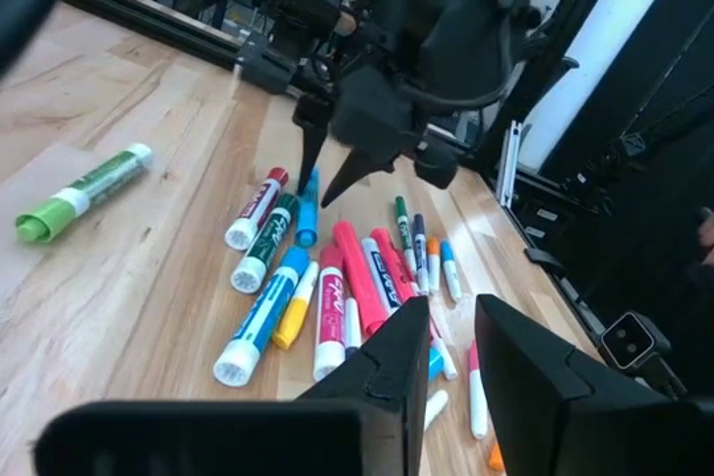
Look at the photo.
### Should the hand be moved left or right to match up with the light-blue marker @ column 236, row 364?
left

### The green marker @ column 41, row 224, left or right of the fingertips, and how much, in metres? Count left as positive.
+0.214

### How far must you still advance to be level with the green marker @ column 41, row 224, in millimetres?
122

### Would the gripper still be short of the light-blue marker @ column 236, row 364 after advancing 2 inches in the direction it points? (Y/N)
Y

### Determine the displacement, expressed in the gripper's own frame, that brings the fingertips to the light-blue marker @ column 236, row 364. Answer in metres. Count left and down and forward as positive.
+0.101, +0.075, +0.083

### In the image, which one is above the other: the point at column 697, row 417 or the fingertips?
the fingertips

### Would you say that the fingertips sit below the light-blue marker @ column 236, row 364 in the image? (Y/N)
N

